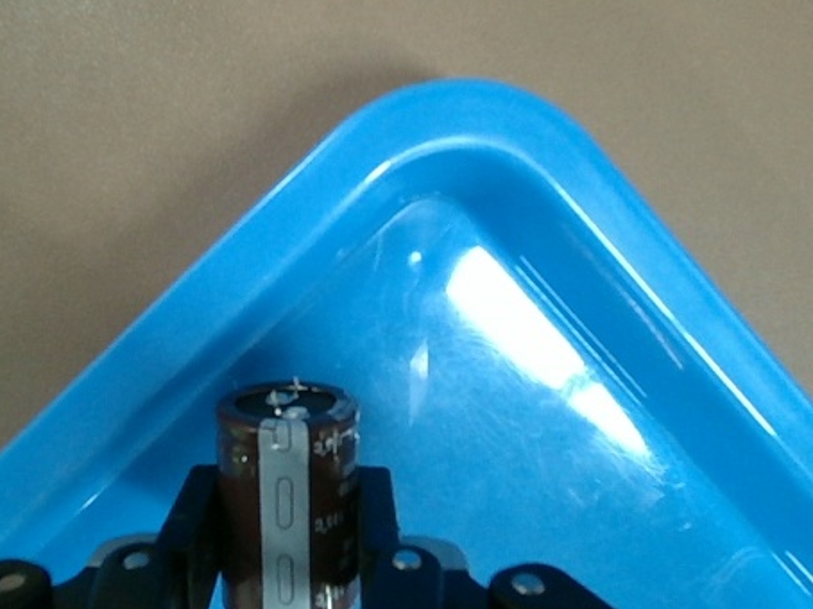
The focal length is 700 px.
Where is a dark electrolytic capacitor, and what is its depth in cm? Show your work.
Position in the image: (287, 434)
Endpoints: (226, 510), (355, 510)
Apparent span = 355 - 226 = 129 px
Real span ≈ 2.5 cm
Depth = focal length · real span / apparent span = 700 · 2.5 / 129 = 13.6 cm
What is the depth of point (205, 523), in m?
0.14
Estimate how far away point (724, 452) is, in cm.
16.2
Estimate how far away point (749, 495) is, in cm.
17.0
